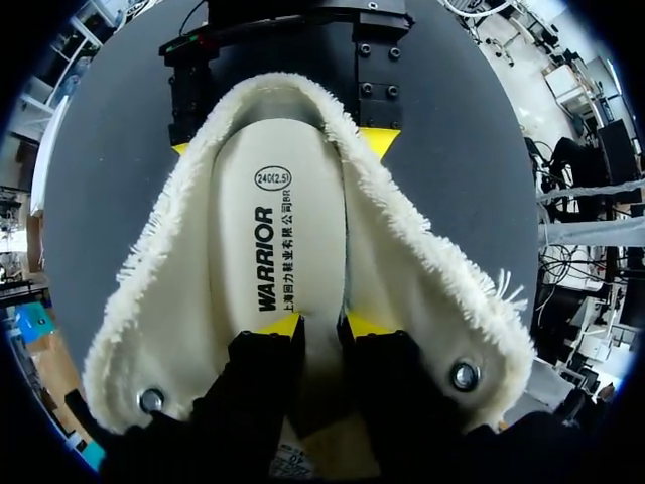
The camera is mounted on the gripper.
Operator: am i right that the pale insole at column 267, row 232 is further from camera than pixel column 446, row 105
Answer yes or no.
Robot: No.
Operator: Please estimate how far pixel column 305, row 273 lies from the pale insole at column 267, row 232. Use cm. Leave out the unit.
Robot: 2.6
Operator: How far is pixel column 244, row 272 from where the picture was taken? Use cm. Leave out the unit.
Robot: 9.3
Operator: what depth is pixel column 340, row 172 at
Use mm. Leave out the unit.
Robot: 95
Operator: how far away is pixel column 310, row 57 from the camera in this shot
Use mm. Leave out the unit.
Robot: 120
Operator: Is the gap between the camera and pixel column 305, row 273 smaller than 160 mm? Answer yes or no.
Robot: Yes.
